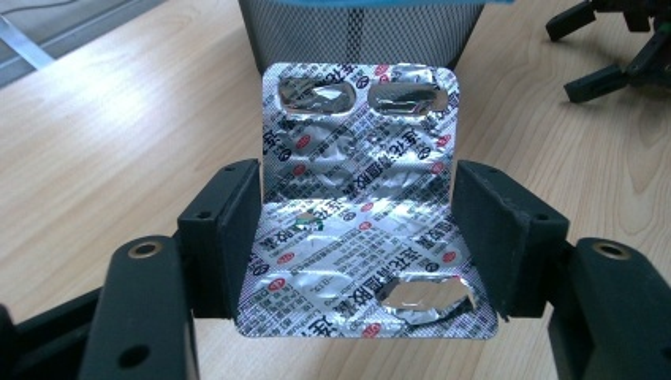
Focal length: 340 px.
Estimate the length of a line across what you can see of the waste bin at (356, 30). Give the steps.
Actual span ~ 17.9 cm
Edges: (249, 37), (469, 37)
Span in pixels = 469 - 249 = 220 px
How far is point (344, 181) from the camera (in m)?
0.126
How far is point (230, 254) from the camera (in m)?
0.082
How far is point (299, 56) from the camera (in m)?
0.252
